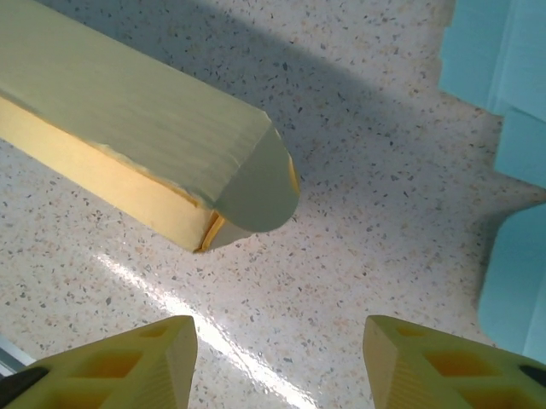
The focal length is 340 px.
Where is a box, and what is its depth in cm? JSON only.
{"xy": [136, 145], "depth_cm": 9.5}
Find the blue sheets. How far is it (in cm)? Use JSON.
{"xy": [512, 128], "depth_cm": 18.0}
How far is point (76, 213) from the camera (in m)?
0.22
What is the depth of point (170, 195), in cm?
10.5
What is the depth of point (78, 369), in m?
0.07
